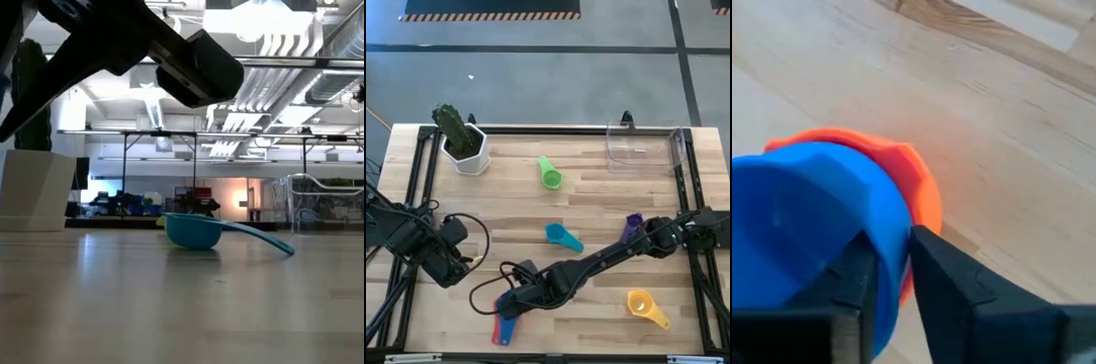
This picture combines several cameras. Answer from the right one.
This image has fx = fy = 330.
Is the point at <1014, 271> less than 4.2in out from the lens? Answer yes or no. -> No
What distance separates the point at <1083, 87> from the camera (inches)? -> Approximately 5.9in
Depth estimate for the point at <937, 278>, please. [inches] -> Approximately 3.1in
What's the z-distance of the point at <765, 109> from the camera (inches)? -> Approximately 7.9in
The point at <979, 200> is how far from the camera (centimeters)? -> Approximately 16.9cm
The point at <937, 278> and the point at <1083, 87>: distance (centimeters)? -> Approximately 11.6cm
